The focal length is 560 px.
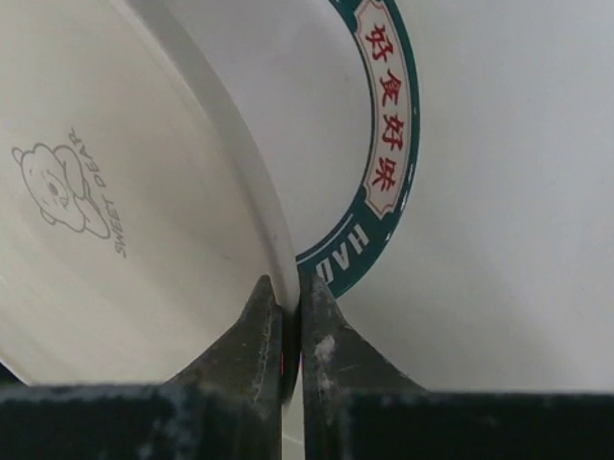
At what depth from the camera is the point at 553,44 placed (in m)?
0.206

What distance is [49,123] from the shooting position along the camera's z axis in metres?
0.164

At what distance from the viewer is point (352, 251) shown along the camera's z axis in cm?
25.0

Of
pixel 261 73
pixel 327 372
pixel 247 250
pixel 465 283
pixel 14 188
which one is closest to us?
pixel 327 372

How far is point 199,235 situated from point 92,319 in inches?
3.27

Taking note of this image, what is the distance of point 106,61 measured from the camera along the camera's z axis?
0.442 feet

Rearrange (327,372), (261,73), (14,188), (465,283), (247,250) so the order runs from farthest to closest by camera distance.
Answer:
(261,73) > (465,283) > (14,188) > (247,250) > (327,372)

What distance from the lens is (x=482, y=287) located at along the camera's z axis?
24.1cm

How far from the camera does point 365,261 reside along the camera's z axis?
9.53 inches

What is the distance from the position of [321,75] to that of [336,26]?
2.2 centimetres

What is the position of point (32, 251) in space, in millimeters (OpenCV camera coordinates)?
(-106, 8, 213)

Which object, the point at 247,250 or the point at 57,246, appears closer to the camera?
the point at 247,250

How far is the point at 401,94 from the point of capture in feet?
0.720

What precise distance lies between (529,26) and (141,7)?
16.2 centimetres

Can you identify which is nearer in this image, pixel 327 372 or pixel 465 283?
pixel 327 372

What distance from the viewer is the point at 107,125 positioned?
0.152m

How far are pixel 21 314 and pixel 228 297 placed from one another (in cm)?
11.4

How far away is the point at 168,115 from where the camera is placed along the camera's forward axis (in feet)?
0.443

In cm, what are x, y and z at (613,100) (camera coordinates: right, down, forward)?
(11.1, -4.7, 20.1)

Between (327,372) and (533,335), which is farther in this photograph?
(533,335)

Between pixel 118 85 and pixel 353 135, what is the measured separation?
13.2cm

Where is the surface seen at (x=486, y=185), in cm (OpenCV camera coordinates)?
(7.4, -1.8, 23.0)

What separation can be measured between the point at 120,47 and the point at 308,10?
140mm
